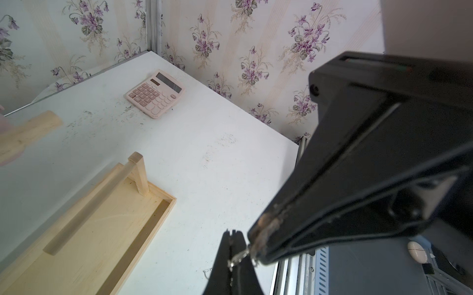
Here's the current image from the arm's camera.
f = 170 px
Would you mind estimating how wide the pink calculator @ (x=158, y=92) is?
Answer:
14.9 cm, roughly.
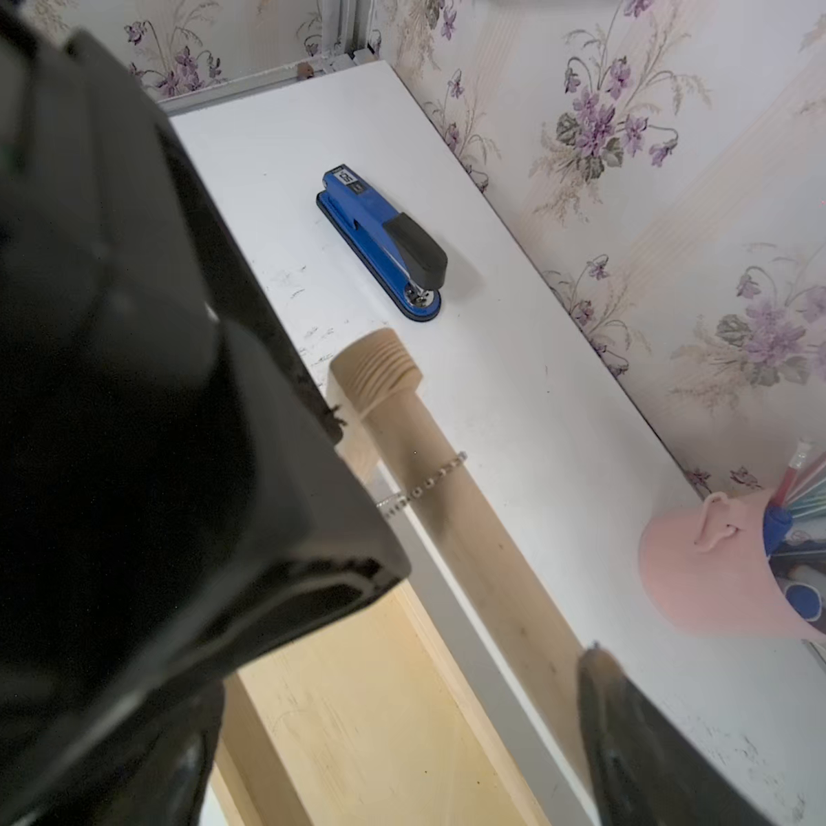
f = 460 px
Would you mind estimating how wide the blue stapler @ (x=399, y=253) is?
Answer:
5.9 cm, roughly.
